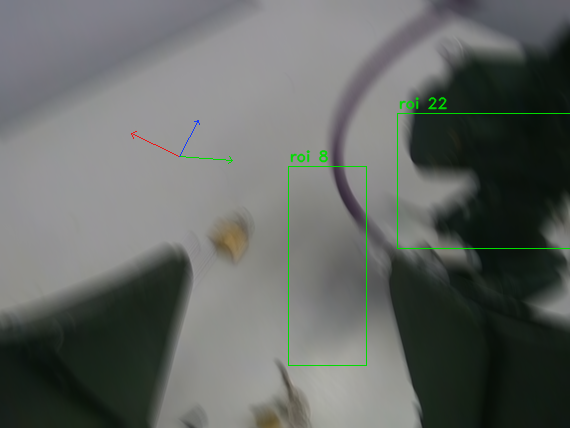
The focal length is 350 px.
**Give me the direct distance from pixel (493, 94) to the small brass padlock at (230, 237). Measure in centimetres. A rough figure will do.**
approximately 27 centimetres

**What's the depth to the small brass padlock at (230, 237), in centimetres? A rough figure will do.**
approximately 37 centimetres

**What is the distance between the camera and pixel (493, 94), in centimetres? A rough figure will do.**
approximately 17 centimetres

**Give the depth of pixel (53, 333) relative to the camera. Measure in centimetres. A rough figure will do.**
approximately 7 centimetres

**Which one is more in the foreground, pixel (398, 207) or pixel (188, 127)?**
pixel (398, 207)

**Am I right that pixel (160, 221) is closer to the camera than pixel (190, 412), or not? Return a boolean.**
false

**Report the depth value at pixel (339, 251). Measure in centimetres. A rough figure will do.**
approximately 38 centimetres

